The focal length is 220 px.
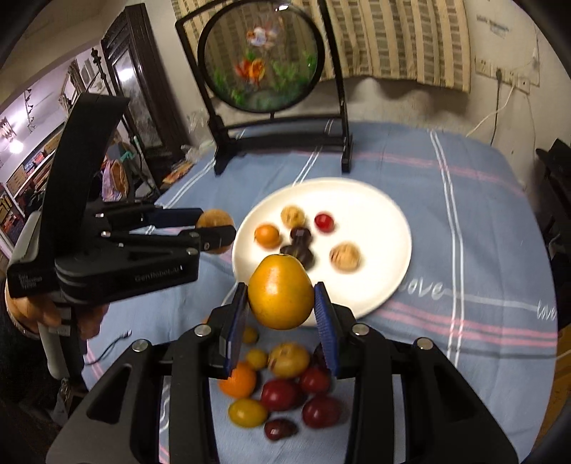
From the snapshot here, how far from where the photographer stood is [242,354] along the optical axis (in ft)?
0.790

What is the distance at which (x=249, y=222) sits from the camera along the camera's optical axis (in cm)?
35.5

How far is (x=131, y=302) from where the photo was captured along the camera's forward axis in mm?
331

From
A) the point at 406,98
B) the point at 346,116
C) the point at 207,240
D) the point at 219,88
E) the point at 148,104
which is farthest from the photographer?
the point at 148,104

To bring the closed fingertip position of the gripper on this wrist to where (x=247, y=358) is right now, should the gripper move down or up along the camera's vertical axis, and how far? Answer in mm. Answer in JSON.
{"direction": "down", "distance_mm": 108}

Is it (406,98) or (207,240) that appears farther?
(406,98)

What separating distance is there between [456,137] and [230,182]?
620 mm

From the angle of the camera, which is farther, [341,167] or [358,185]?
[341,167]

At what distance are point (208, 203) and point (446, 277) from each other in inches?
18.50

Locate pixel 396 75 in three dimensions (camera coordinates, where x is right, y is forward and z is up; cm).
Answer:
(47.1, 64.2, 65.4)

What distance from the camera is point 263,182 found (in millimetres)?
470

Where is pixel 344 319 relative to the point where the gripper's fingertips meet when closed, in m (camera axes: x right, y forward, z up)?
(0.024, -0.047, 0.001)

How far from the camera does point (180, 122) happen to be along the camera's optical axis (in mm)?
1381

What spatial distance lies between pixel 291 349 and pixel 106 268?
0.637 feet

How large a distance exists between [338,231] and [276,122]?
310 mm

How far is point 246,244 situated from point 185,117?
156.3 centimetres

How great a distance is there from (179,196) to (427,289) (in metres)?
0.563

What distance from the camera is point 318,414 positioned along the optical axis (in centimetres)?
15.2

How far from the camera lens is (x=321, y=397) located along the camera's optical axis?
17.1 cm

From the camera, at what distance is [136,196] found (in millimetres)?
1897

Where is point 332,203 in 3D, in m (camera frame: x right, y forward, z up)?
(0.085, 0.363, 0.050)

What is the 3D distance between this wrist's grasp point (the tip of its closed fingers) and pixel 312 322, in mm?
113

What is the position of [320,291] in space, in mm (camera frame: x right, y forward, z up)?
(19, 105, -29)

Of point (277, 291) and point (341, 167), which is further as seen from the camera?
point (341, 167)

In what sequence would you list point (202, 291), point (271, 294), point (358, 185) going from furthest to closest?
point (358, 185)
point (202, 291)
point (271, 294)

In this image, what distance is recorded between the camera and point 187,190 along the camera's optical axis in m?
0.531

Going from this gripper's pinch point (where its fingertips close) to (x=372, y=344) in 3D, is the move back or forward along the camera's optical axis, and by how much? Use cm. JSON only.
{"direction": "back", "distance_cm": 6.6}
